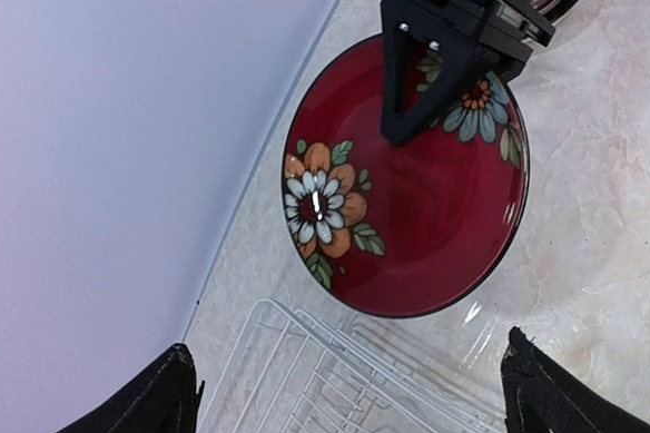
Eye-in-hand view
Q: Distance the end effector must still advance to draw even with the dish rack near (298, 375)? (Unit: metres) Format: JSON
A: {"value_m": 0.196}
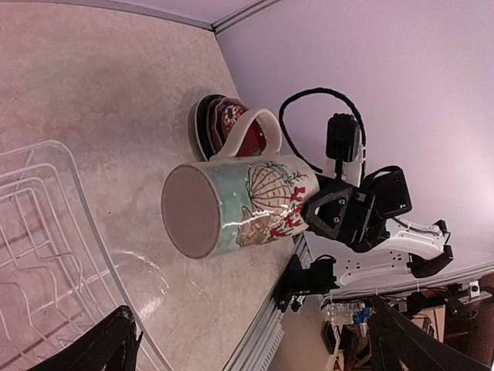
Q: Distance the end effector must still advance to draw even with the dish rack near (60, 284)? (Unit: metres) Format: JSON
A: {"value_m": 0.115}
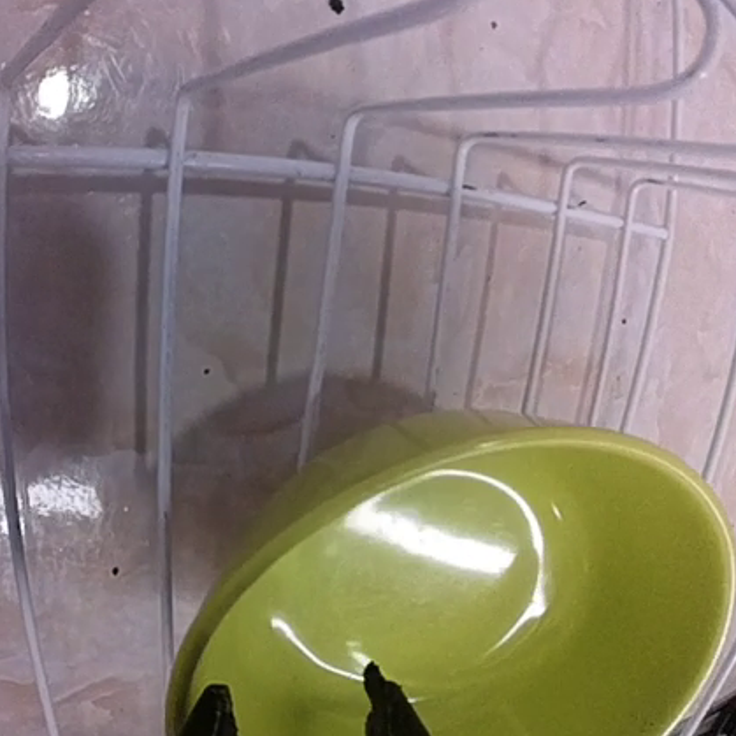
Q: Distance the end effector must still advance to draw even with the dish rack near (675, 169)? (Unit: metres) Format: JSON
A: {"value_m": 0.131}
